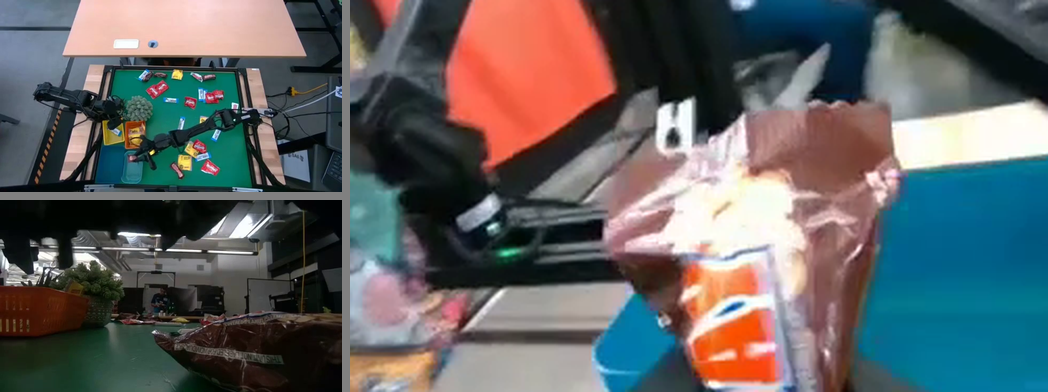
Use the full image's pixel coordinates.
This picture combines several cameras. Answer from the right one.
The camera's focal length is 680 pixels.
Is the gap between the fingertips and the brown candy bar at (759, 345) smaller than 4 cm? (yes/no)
Yes

